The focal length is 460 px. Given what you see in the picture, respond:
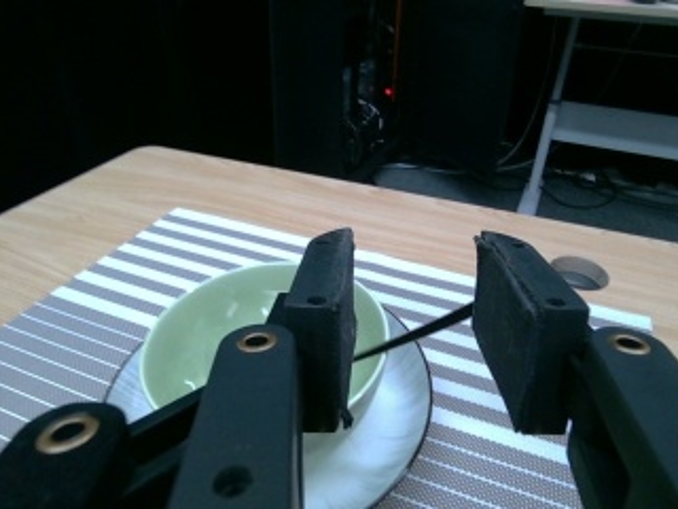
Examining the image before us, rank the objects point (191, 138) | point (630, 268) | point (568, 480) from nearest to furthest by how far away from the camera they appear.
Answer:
point (568, 480), point (630, 268), point (191, 138)

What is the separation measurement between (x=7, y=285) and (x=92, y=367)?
138 millimetres

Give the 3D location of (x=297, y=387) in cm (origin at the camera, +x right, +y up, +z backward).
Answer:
(-0.6, -1.8, -6.4)

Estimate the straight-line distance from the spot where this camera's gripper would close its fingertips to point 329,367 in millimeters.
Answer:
41

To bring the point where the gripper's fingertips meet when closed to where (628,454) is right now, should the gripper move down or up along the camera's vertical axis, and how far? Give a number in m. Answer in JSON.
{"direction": "down", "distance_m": 0.019}

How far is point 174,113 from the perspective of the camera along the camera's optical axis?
139.0 centimetres

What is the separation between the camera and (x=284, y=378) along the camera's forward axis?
0.064 meters

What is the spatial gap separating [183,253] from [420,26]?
1.653 m

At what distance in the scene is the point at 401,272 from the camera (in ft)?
1.276

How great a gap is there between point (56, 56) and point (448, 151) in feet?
4.226

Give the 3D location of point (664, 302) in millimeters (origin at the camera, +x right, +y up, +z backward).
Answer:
(262, -38, -348)

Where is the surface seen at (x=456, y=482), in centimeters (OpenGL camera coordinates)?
(6.3, -12.1, -23.9)

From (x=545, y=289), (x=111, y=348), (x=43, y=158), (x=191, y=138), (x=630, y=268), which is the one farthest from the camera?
(x=191, y=138)

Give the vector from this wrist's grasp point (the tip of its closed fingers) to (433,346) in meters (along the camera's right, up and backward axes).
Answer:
(0.048, -0.058, -0.207)

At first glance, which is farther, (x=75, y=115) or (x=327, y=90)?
(x=327, y=90)

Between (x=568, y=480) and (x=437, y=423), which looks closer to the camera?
(x=568, y=480)

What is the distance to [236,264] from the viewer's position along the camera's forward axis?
1.338 feet

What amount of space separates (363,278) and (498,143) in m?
1.345

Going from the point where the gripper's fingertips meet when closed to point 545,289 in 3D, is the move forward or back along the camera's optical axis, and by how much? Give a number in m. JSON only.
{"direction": "back", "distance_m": 0.034}

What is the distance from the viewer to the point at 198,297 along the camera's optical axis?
264 millimetres

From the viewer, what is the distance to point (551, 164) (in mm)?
1998

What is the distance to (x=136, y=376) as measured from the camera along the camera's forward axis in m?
0.274

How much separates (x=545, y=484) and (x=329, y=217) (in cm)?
30.5

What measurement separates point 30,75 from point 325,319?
1.310 meters

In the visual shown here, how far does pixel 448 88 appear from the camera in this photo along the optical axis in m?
1.696

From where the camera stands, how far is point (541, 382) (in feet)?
0.247

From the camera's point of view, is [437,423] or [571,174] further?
[571,174]
